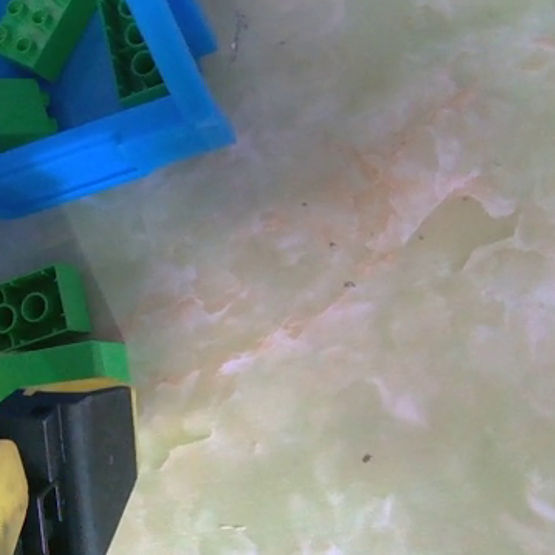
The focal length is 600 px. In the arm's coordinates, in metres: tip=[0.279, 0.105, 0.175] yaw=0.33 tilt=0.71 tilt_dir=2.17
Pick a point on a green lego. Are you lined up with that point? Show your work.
Green lego: pixel (50, 11)
Spot straight below the gripper: (380, 410)
Offset right in the picture ≈ -0.150 m
Offset up in the picture ≈ 0.193 m
Picture right, in the arm's axes = (cos(yaw), sin(yaw)) = (cos(0.33), sin(0.33)) = (0.946, 0.324)
Picture up, in the arm's axes = (-sin(yaw), cos(yaw)) = (-0.324, 0.946)
Move = offset right * picture right + offset up * picture up = -0.150 * (0.946, 0.324) + 0.193 * (-0.324, 0.946) = (-0.204, 0.134) m
New position = tip + move = (0.279, 0.105) + (-0.204, 0.134) = (0.075, 0.239) m
Length of the move = sqrt((-0.204)^2 + 0.134^2) = 0.244 m
Lined up (within 0.02 m)? 0.244 >= 0.02, so no
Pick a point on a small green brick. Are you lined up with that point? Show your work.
Small green brick: pixel (8, 107)
Spot straight below the gripper: (380, 410)
Offset right in the picture ≈ -0.165 m
Offset up in the picture ≈ 0.141 m
Picture right, in the arm's axes = (cos(yaw), sin(yaw)) = (cos(0.33), sin(0.33)) = (0.946, 0.324)
Picture up, in the arm's axes = (-sin(yaw), cos(yaw)) = (-0.324, 0.946)
Move = offset right * picture right + offset up * picture up = -0.165 * (0.946, 0.324) + 0.141 * (-0.324, 0.946) = (-0.202, 0.080) m
New position = tip + move = (0.279, 0.105) + (-0.202, 0.080) = (0.077, 0.185) m
Length of the move = sqrt((-0.202)^2 + 0.080^2) = 0.217 m
Lined up (within 0.02 m)? 0.217 >= 0.02, so no
